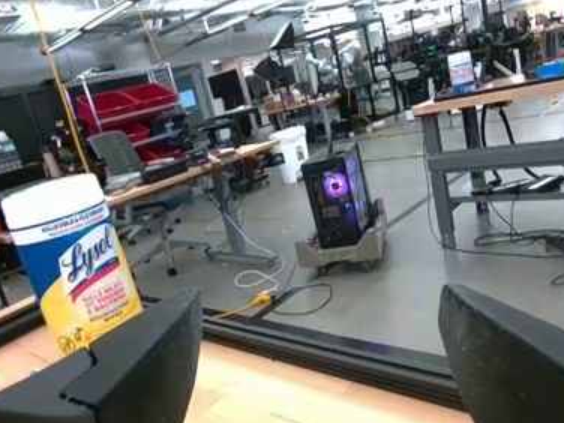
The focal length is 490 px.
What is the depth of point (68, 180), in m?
0.544
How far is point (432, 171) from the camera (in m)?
2.489
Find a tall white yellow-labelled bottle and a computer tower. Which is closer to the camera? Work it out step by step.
Tall white yellow-labelled bottle: at (57, 218), depth: about 50.3 cm
Computer tower: at (335, 180), depth: about 251.0 cm
Compare the depths: 50.3 < 251.0
Answer: tall white yellow-labelled bottle
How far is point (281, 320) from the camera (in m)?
2.310
